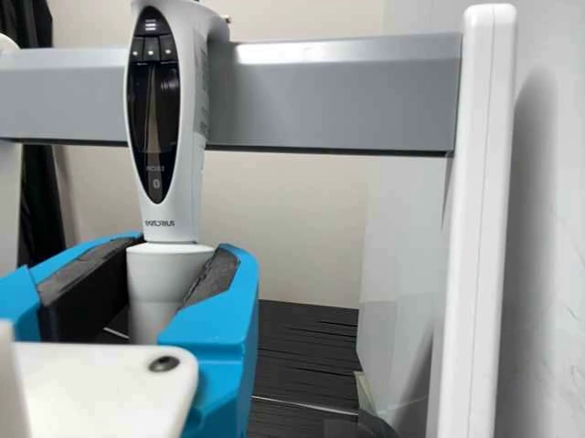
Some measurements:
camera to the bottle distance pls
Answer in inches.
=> I don't see a bottle.
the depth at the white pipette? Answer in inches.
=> 5.0 inches
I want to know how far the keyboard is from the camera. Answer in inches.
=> I'd need a view that shows the keyboard, and this one doesn't.
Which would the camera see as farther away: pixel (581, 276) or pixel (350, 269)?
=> pixel (350, 269)
